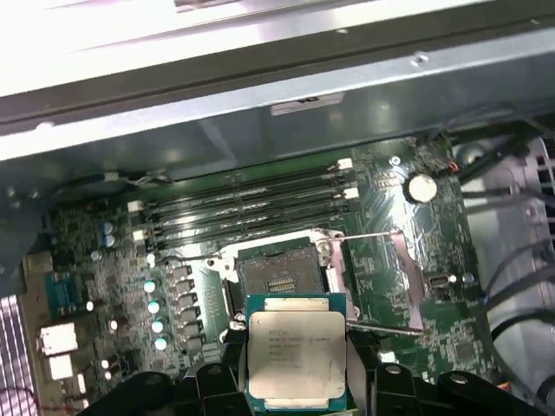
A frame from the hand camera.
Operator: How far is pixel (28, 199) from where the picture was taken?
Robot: Close to 19.8 cm.
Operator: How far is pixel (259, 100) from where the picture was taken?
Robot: Close to 10.3 cm.
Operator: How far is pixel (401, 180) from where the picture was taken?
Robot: Close to 25.2 cm.
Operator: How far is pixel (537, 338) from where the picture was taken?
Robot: Close to 26.1 cm.
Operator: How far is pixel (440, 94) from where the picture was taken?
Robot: Close to 15.4 cm.
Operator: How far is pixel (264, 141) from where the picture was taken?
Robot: Close to 19.5 cm.
